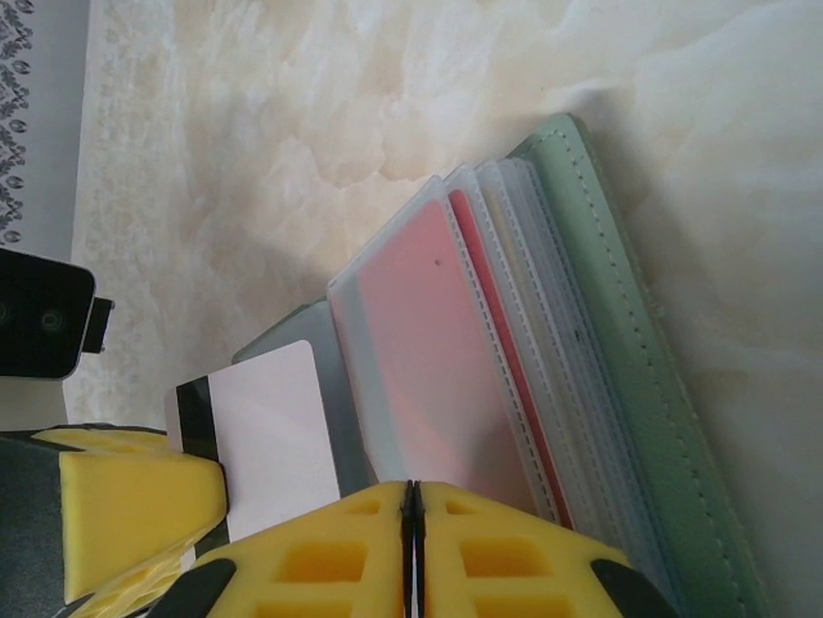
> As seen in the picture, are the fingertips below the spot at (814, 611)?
no
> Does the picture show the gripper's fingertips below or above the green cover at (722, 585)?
above
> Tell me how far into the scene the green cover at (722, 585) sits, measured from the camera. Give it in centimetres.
7.4
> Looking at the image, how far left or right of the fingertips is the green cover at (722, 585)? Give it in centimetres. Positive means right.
4.5
